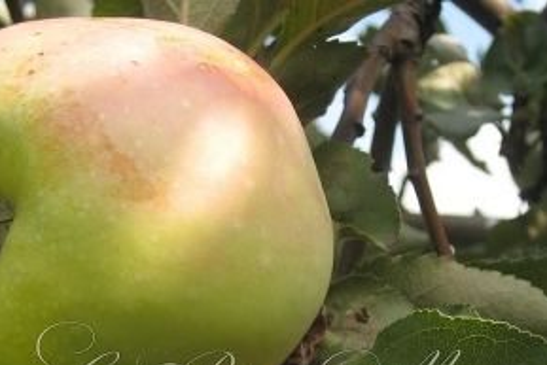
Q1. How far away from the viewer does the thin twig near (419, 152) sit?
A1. 20.3 inches.

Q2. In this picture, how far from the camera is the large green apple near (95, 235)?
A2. 15.3 inches.

